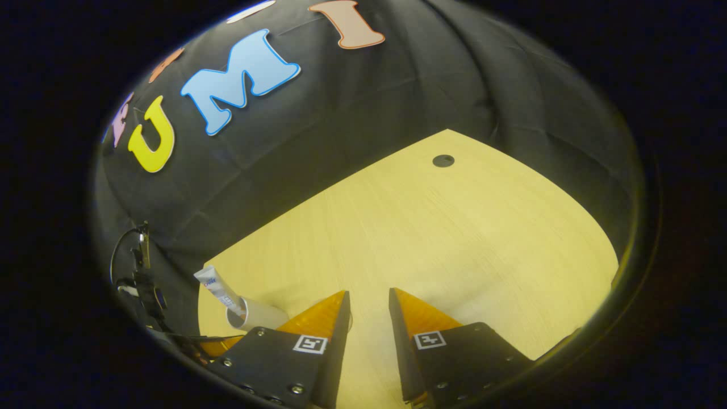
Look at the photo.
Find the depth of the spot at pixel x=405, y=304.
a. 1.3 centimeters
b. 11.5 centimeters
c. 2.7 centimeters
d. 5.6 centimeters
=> b
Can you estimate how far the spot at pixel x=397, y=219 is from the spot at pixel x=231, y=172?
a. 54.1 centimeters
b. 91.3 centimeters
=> a
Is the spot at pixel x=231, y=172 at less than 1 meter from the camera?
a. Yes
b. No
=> a
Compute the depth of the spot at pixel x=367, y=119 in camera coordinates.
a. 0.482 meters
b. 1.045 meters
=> a
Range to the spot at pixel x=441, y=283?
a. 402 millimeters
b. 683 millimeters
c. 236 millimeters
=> c
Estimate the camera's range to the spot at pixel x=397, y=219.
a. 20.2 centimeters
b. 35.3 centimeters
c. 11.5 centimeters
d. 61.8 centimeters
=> b
